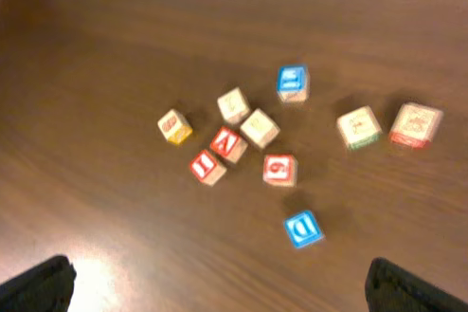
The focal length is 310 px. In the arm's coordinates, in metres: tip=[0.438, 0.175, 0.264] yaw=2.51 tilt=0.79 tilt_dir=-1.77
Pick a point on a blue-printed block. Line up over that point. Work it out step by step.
Blue-printed block: at (306, 233)
Going straight down, the gripper lands at: (315, 254)
Offset right in the picture ≈ -0.003 m
Offset up in the picture ≈ 0.021 m
Picture right, in the arm's axes = (cos(yaw), sin(yaw)) = (cos(2.51), sin(2.51)) = (-0.807, 0.590)
Picture up, in the arm's axes = (-sin(yaw), cos(yaw)) = (-0.590, -0.807)
Move = offset right * picture right + offset up * picture up = -0.003 * (-0.807, 0.590) + 0.021 * (-0.590, -0.807) = (-0.010, -0.019) m
New position = tip + move = (0.438, 0.175) + (-0.010, -0.019) = (0.428, 0.156) m
Distance to move = sqrt((-0.010)^2 + (-0.019)^2) = 0.021 m
Lined up to begin with (within 0.02 m)? 0.021 >= 0.02, so no
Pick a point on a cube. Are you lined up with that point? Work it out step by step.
Cube: at (358, 124)
Going straight down, the gripper lands at: (315, 254)
Offset right in the picture ≈ 0.057 m
Offset up in the picture ≈ 0.131 m
Picture right, in the arm's axes = (cos(yaw), sin(yaw)) = (cos(2.51), sin(2.51)) = (-0.807, 0.590)
Picture up, in the arm's axes = (-sin(yaw), cos(yaw)) = (-0.590, -0.807)
Move = offset right * picture right + offset up * picture up = 0.057 * (-0.807, 0.590) + 0.131 * (-0.590, -0.807) = (-0.123, -0.072) m
New position = tip + move = (0.438, 0.175) + (-0.123, -0.072) = (0.315, 0.103) m
Distance to move = sqrt((-0.123)^2 + (-0.072)^2) = 0.143 m
Lined up (within 0.02 m)? 0.143 >= 0.02, so no
